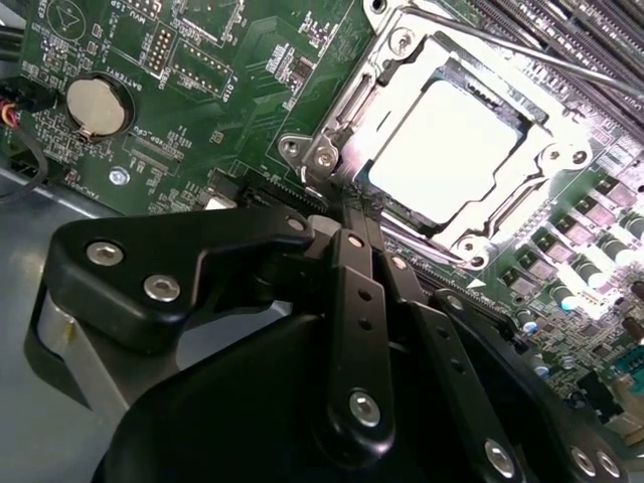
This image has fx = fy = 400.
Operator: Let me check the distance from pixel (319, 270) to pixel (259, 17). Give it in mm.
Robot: 86 mm
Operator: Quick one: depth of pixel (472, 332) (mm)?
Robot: 105 mm
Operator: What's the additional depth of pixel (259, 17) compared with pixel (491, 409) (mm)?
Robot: 55 mm
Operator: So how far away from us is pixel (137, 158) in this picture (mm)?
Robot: 154 mm
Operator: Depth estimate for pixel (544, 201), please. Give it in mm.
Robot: 160 mm
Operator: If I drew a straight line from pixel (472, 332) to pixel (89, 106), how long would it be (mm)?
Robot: 144 mm
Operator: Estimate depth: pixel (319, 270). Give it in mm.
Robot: 110 mm
